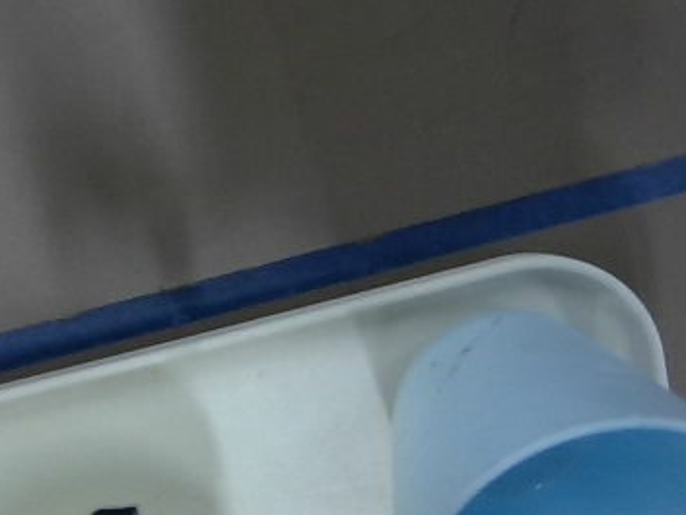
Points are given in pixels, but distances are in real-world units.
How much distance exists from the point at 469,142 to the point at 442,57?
2.2 centimetres

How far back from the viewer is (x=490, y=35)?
218 millimetres

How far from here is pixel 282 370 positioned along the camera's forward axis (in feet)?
0.767

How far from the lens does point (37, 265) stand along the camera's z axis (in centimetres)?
22.3

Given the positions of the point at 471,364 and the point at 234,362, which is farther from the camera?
the point at 234,362

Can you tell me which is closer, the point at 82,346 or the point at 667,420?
the point at 667,420

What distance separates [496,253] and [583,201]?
0.026 metres

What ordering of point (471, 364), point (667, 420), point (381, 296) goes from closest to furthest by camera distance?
point (667, 420)
point (471, 364)
point (381, 296)

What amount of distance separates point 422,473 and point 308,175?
0.080 meters

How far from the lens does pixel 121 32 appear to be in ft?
0.688

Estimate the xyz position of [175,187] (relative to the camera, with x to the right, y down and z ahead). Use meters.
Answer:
(-0.041, -0.017, 0.221)

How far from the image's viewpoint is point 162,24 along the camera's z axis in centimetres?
21.0

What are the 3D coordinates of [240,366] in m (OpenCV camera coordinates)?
(-0.026, 0.028, 0.233)

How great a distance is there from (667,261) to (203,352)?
123 millimetres

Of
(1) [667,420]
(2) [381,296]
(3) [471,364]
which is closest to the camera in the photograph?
(1) [667,420]

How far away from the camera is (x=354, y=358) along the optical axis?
234mm

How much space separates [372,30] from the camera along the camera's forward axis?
215 mm

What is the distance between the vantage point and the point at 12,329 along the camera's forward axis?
22.7cm

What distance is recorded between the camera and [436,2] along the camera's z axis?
214 mm

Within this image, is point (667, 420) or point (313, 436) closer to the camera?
point (667, 420)

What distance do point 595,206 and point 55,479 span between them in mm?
156

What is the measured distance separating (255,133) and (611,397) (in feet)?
0.339

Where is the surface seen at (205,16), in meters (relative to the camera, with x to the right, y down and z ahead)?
(-0.033, -0.057, 0.211)
